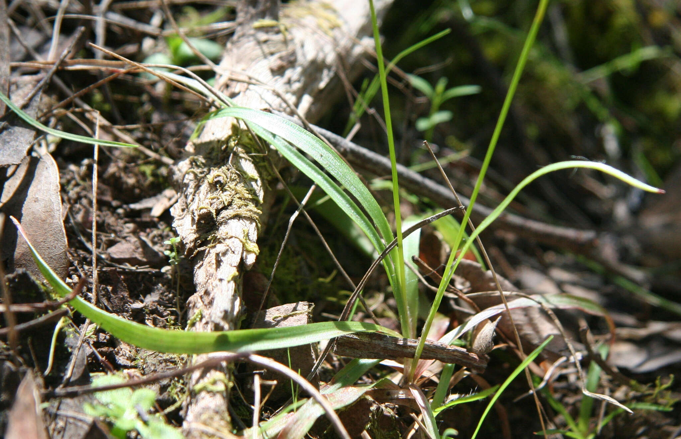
how wide would u say the wood splinter at (404, 350) is
Answer in a sentence.
The width across the wood splinter at (404, 350) works out to 0.8 centimeters.
Find which of the sunlit grass blade at (197, 338) and the thin brown stick at (499, 288) lies farther from the camera. Answer in a sentence.
Measured from the camera, the farther of the sunlit grass blade at (197, 338) and the thin brown stick at (499, 288) is the thin brown stick.
Estimate the actual length of the thin brown stick at (499, 288). Answer in a sentence.
The maximum extent of the thin brown stick at (499, 288) is roughly 13.1 centimeters.
How much length does the wood splinter at (404, 350) have? Answer in a sentence.
The longest side of the wood splinter at (404, 350) is approximately 6.0 centimeters.
